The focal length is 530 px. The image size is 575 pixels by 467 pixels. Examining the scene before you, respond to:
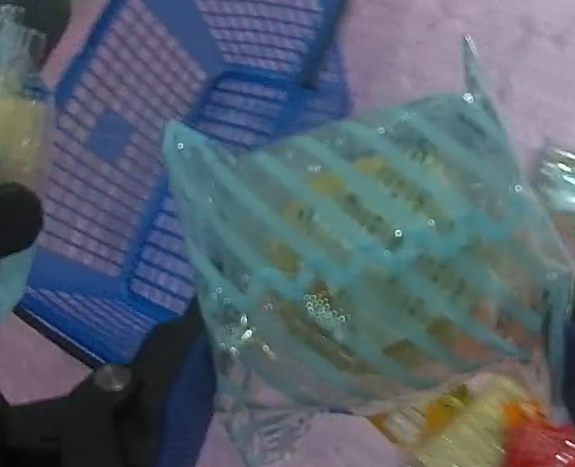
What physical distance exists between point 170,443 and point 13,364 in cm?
41.1

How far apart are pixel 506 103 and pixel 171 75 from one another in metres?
0.26

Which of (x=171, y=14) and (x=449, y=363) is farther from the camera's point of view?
(x=171, y=14)

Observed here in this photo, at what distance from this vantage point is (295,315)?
96 mm

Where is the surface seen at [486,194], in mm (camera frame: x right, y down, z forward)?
(35, -6, 88)

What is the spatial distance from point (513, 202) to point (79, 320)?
0.917 feet

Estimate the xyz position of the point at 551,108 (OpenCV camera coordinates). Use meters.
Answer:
(0.182, -0.084, 0.323)

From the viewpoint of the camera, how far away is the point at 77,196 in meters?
0.35

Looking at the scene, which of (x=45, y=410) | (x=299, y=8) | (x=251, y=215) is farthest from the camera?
(x=299, y=8)

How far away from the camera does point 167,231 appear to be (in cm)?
40.1

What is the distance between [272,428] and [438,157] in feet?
0.22

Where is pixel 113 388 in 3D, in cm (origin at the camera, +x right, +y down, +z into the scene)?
(-3.1, 2.7, 8.5)

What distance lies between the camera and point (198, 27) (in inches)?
14.85

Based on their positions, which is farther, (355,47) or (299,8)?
(355,47)

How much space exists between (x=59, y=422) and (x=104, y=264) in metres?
0.32

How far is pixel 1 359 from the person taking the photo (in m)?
0.42

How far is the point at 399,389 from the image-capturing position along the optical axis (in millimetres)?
98

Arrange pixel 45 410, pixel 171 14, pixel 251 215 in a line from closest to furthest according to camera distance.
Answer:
pixel 45 410 < pixel 251 215 < pixel 171 14

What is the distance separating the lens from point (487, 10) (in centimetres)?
35.9

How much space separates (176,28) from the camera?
1.227ft

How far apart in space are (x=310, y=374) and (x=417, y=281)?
27 mm

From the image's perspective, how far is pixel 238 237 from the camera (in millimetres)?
103

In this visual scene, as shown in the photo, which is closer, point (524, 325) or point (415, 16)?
point (524, 325)
